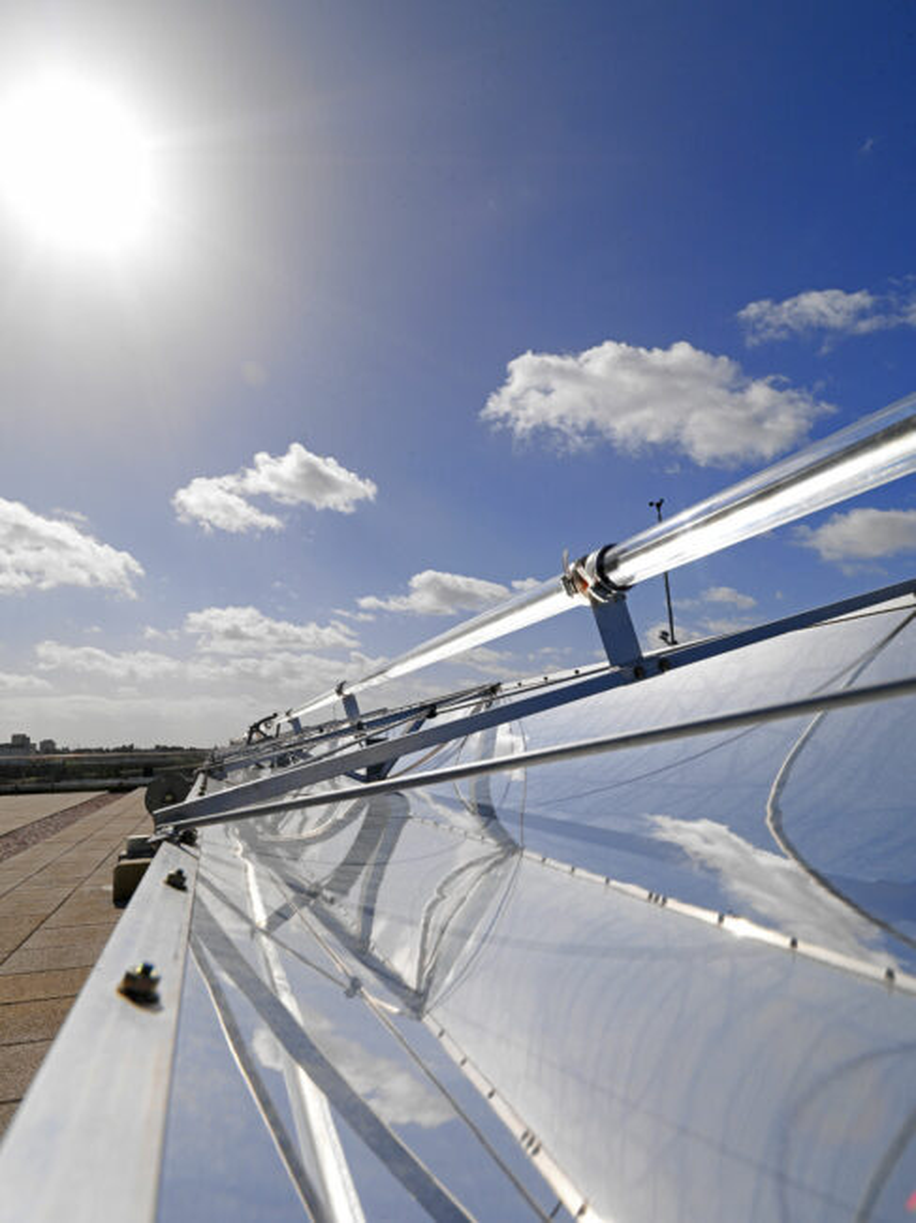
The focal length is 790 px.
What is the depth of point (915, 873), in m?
0.965
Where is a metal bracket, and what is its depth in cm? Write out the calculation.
Location: (617, 631)
Endpoints: (604, 599), (632, 667)
Size in pixels = sqrt((632 - 604)^2 + (667 - 599)^2) = 74 px
Actual size: about 13.6 cm
Depth = focal length * actual size / size in pixels = 790 * 13.6 / 74 = 145.2 cm
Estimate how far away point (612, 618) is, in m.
1.464
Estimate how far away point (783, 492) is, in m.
1.084
